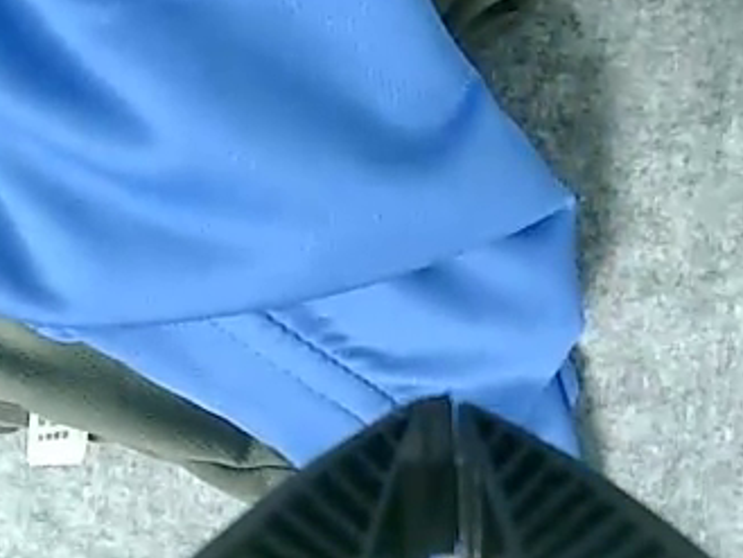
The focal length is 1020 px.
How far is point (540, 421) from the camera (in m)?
0.230
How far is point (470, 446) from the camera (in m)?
0.123
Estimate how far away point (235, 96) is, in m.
0.163
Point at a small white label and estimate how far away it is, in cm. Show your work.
Pixel: (53, 443)
Edges: (28, 439), (84, 457)
Apparent size = sqrt((84 - 28)**2 + (457 - 439)**2) = 59 px
Real size ~ 1.5 cm
Depth = focal length * real size / apparent size = 1020 * 1.5 / 59 = 25.9 cm
